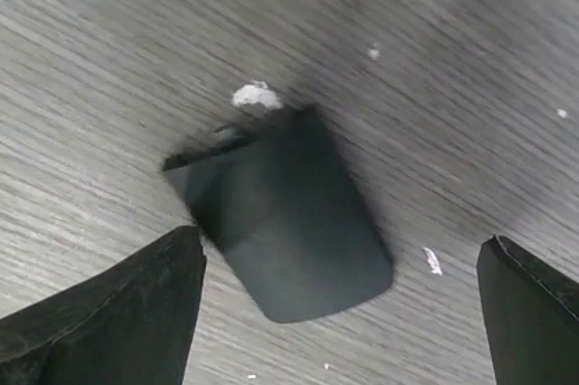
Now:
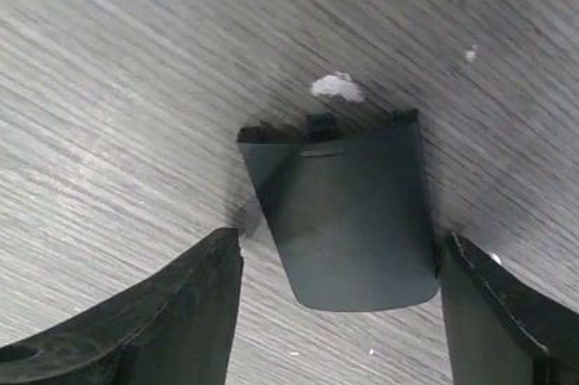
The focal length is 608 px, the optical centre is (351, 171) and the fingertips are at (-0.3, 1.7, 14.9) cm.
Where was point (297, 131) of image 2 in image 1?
[222, 141]
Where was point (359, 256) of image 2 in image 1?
[303, 260]
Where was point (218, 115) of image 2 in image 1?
[146, 134]
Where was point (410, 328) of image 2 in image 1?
[360, 335]
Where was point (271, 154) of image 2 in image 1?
[200, 166]
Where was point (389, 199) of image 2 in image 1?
[315, 197]
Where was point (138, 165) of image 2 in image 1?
[75, 192]
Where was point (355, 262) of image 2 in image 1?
[301, 266]
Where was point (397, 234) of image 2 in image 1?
[335, 232]
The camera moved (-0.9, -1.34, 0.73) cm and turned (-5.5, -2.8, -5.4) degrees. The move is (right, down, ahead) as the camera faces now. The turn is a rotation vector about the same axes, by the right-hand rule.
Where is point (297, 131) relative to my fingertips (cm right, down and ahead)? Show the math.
Match in image 1: (222, 141)
Lens distortion: small
With the camera's turn undone = (222, 141) rotated by (5.5, 2.8, 5.4) degrees = (258, 72)
Disparity in y = 72 - 131 = -59 px
Pixels from centre = 72 - 171 = -99 px
Depth = (focal length · move down - pixels from centre · move ahead) / disparity = (608 · (-1.34) - (-99) · 0.73) / (-59) = (-814.72 - (-72.27)) / (-59) = -742.45 / (-59) = 12.6 cm
Right of the camera = (x - centre x) · depth / focal length = (297 - 351) · 12.6 / 608 = -1.1 cm
Down from the camera = (y - centre y) · depth / focal length = (131 - 171) · 12.6 / 608 = -0.8 cm
Offset = (right, down, depth) - fingertips = (-1.1, -0.8, 12.6) - (-0.3, 1.7, 14.9) = (-0.8, -2.5, -2.3) cm
If I closed now, would that point be between the fingertips? no
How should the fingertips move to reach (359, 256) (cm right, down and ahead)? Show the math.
Match in image 1: (303, 260)
Lens distortion: small
With the camera's turn undone = (303, 260) rotated by (5.5, 2.8, 5.4) degrees = (328, 197)
Disparity in y = 197 - 256 = -59 px
Pixels from centre = 197 - 171 = 26 px
Depth = (focal length · move down - pixels from centre · move ahead) / disparity = (608 · (-1.34) - 26 · 0.73) / (-59) = (-814.72 - 18.98) / (-59) = -833.7 / (-59) = 14.1 cm
Right of the camera = (x - centre x) · depth / focal length = (359 - 351) · 14.1 / 608 = 0.2 cm
Down from the camera = (y - centre y) · depth / focal length = (256 - 171) · 14.1 / 608 = 2.0 cm
Offset = (right, down, depth) - fingertips = (0.2, 2.0, 14.1) - (-0.3, 1.7, 14.9) = (0.5, 0.3, -0.8) cm
If I closed now, would that point be between the fingertips? yes
